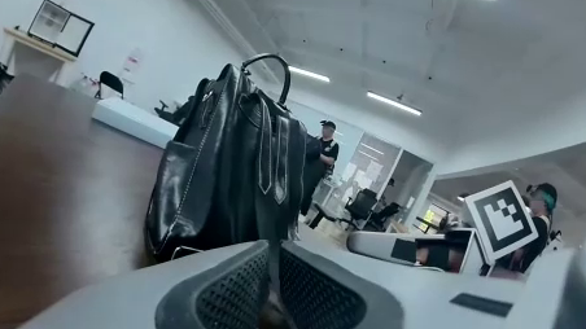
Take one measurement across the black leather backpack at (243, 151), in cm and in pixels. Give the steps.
True size ≈ 26.7 cm
Edge pixels: (158, 166), (303, 141)
Size in pixels = √((303 - 158)² + (166 - 141)²) = 147 px
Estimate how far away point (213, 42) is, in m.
4.312
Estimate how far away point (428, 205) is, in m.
5.285
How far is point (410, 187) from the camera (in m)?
5.027
